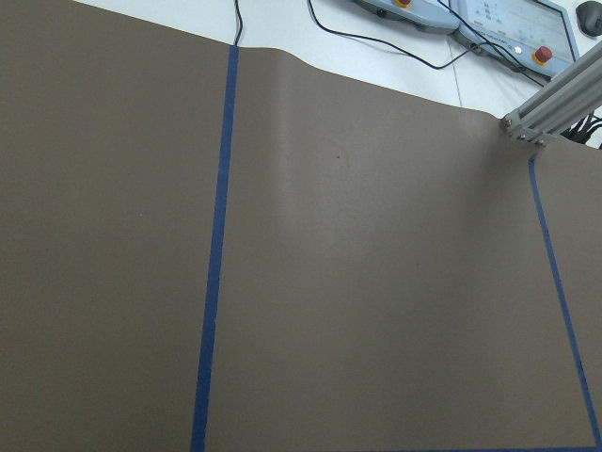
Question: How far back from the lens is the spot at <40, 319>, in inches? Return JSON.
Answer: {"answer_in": 12.2}

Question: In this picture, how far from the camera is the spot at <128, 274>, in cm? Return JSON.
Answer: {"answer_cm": 34.4}

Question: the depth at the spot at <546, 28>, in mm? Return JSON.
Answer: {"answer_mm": 894}

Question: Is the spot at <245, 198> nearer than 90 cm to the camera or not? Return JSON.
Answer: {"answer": true}

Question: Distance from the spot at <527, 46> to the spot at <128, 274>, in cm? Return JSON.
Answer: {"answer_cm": 84.7}

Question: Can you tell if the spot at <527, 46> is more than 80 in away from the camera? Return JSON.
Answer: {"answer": false}

